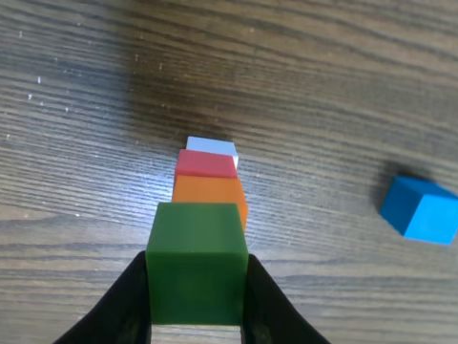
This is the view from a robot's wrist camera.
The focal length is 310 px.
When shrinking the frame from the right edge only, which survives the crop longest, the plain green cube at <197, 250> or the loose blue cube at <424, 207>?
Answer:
the plain green cube
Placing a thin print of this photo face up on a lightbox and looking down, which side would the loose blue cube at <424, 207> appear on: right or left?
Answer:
right
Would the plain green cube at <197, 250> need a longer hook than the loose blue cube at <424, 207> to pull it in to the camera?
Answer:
no
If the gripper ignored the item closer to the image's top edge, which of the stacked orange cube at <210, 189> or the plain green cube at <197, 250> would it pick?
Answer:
the plain green cube
